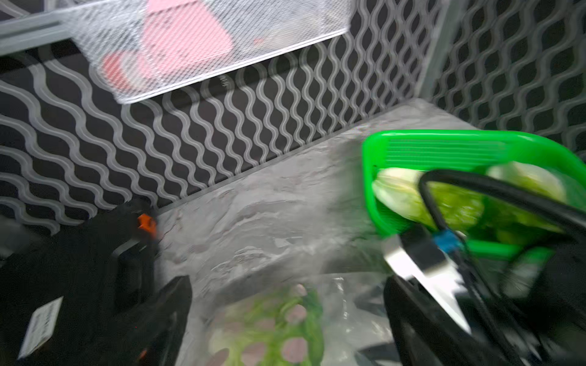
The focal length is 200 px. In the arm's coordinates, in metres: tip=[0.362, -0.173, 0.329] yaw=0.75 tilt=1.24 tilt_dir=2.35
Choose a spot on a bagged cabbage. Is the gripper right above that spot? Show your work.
Bagged cabbage: pixel (461, 203)
Where the gripper would land: (310, 357)
Offset right in the picture ≈ 0.275 m
Offset up in the picture ≈ 0.178 m
Picture right, in the arm's axes = (cos(yaw), sin(yaw)) = (cos(0.75), sin(0.75)) = (0.732, 0.682)
Picture up, in the arm's axes = (-sin(yaw), cos(yaw)) = (-0.682, 0.732)
Move = offset right * picture right + offset up * picture up = 0.275 * (0.732, 0.682) + 0.178 * (-0.682, 0.732) = (0.080, 0.318) m
Goal = tip + move = (0.362, -0.173) + (0.080, 0.318) = (0.442, 0.145) m
Distance to move = sqrt(0.080^2 + 0.318^2) = 0.328 m
Lined up (within 0.02 m)? 0.328 >= 0.02, so no
